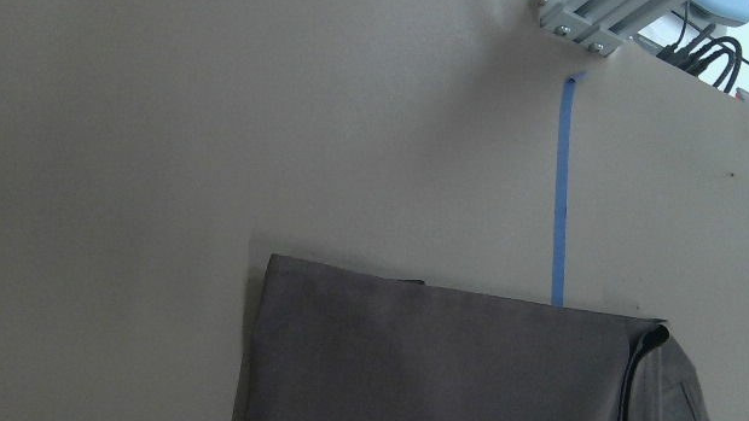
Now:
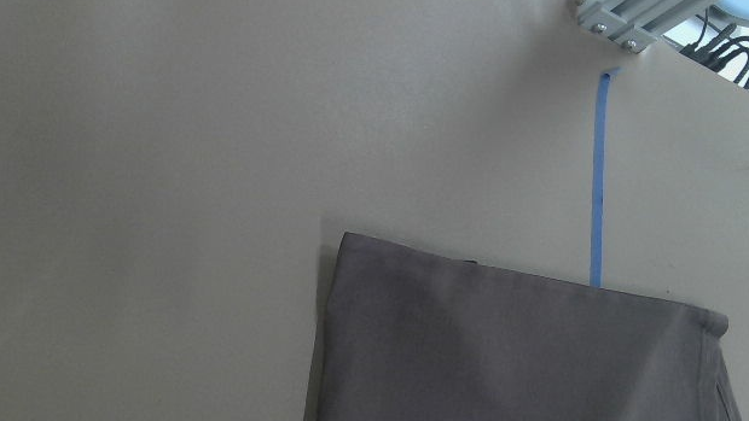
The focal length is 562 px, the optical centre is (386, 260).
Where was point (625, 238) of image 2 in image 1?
[590, 252]
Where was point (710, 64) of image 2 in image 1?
[690, 66]
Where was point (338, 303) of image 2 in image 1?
[266, 329]
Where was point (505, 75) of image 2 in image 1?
[459, 81]
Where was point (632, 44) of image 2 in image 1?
[599, 46]
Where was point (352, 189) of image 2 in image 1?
[285, 206]
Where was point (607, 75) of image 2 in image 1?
[572, 80]
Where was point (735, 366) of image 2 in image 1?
[709, 385]
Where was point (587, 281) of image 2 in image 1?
[548, 299]
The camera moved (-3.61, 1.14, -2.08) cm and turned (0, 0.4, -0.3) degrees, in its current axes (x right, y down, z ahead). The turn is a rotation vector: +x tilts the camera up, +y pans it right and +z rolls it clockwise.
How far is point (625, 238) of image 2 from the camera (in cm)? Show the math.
In image 1: (590, 252)
Lens distortion: small
Without the rotation = (590, 252) rotated by (0, -0.4, 0.3) degrees = (586, 253)
Parallax in x = 586 − 625 = -39 px
Pixels from centre = 586 − 386 = 200 px
Depth = (focal length × move right − pixels from centre × move ahead) / parallax = (562 × (-3.61) − 200 × (-2.08)) / (-39) = (-2028.82 − (-416)) / (-39) = -1612.82 / (-39) = 41.4 cm
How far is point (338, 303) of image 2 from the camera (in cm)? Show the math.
In image 1: (266, 329)
Lens distortion: small
Without the rotation = (266, 329) rotated by (0, -0.4, 0.3) degrees = (262, 328)
Parallax in x = 262 − 338 = -76 px
Pixels from centre = 262 − 386 = -124 px
Depth = (focal length × move right − pixels from centre × move ahead) / parallax = (562 × (-3.61) − (-124) × (-2.08)) / (-76) = (-2028.82 − 257.92) / (-76) = -2286.74 / (-76) = 30.1 cm
